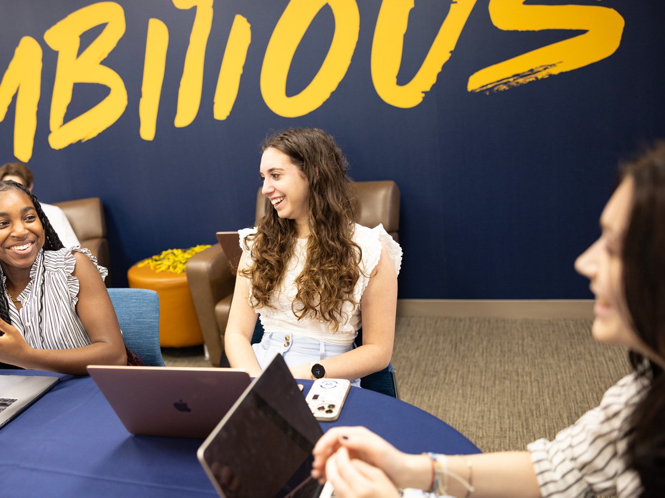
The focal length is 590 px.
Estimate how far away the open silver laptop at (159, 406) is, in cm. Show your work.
Opposite edges: (90, 377), (252, 380)
Real span ~ 33.4 cm
Span in pixels = sqrt((252 - 90)**2 + (380 - 377)**2) = 162 px
Distance from the camera = focal length * real span / span in pixels = 590 * 33.4 / 162 = 121.6 cm
